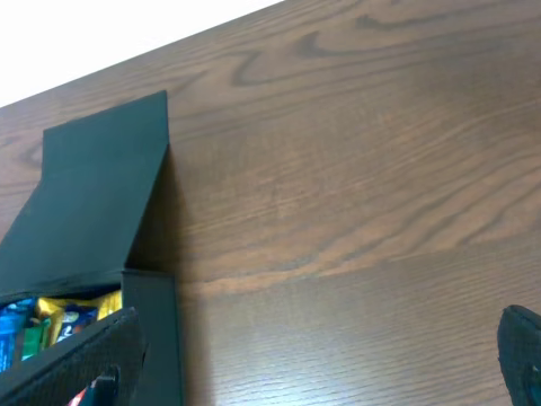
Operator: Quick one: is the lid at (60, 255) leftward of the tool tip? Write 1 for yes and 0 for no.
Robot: 1
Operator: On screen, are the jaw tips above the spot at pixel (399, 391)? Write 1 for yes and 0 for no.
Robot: 1
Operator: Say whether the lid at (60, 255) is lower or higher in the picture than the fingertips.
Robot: higher
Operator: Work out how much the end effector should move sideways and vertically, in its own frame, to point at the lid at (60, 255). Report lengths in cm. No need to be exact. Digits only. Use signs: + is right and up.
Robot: -27, -14
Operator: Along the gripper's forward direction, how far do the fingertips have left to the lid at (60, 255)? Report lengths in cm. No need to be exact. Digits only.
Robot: 24
